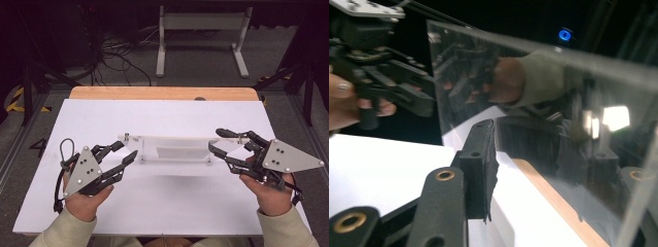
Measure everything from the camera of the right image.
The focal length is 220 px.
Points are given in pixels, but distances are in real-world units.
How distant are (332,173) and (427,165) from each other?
17.9 centimetres

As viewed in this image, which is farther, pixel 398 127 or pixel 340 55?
pixel 398 127

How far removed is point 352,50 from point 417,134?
919 millimetres

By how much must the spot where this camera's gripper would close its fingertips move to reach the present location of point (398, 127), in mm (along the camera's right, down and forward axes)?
(-468, 11, 989)

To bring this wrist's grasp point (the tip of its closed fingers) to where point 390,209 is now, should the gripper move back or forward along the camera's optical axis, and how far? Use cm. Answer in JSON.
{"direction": "forward", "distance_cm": 27.6}

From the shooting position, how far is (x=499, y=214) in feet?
1.510

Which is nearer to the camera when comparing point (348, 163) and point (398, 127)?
point (348, 163)

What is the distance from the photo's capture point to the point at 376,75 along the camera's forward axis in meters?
0.252

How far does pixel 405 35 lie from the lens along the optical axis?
0.990 meters

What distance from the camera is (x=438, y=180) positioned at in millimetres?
67

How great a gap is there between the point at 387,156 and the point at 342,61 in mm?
312

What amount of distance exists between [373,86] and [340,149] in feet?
1.060

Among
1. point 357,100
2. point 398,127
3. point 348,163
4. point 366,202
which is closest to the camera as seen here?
point 357,100

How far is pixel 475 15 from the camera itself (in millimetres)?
1168

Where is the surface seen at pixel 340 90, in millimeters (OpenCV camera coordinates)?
(-161, -34, 248)

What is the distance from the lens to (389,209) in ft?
1.268

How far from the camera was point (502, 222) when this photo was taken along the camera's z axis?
440 millimetres

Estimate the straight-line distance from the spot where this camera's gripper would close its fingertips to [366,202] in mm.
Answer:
377

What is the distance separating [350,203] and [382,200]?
0.046 metres

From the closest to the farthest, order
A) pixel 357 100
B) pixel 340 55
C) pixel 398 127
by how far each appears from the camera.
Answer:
pixel 340 55, pixel 357 100, pixel 398 127

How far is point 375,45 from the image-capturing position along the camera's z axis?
28.9 cm

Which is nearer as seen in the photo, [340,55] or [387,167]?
[340,55]

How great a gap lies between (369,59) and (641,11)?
2.013 m

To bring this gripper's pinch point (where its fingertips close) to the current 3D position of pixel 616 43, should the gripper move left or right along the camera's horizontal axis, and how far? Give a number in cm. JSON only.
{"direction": "right", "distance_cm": 93.6}

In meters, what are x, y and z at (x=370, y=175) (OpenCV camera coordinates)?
(-0.235, 0.100, 0.446)

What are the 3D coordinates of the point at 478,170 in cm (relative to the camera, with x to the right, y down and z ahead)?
(-0.5, 1.5, 7.3)

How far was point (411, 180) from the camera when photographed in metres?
0.472
